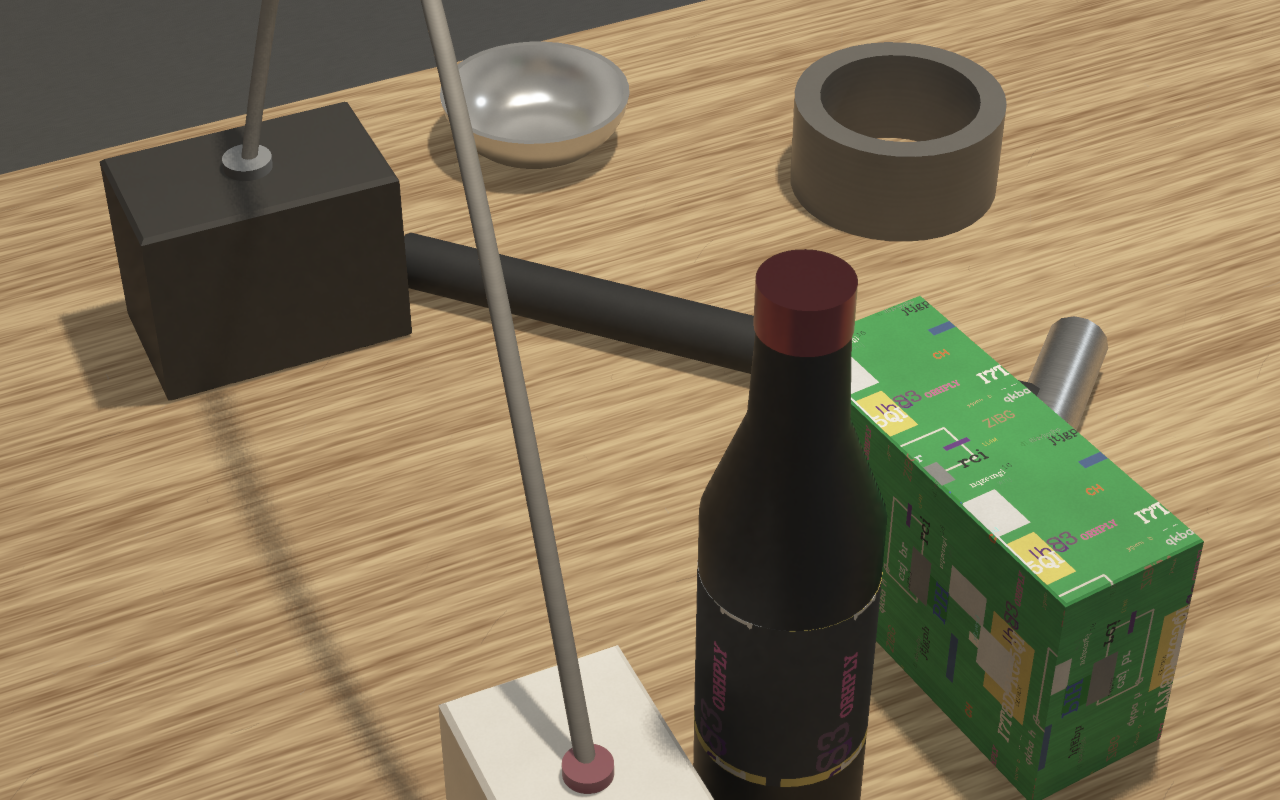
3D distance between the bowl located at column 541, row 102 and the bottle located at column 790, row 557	0.503 m
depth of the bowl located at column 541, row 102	1.146 m
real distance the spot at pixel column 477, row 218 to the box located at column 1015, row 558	0.212 m
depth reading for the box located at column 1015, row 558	0.757 m
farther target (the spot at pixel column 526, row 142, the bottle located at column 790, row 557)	the spot at pixel column 526, row 142
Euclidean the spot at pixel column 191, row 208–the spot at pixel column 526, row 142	0.195 m
